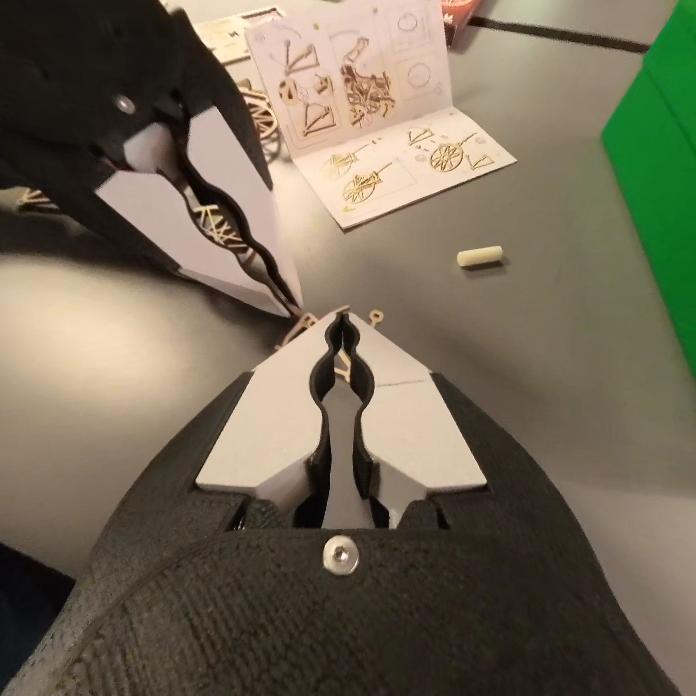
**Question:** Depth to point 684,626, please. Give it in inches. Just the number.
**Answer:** 5.2

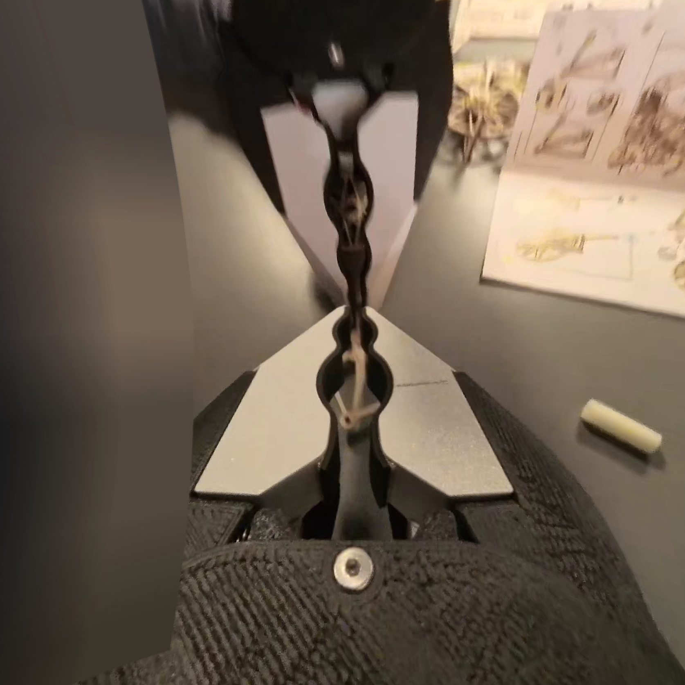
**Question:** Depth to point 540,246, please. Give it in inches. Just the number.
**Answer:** 7.3

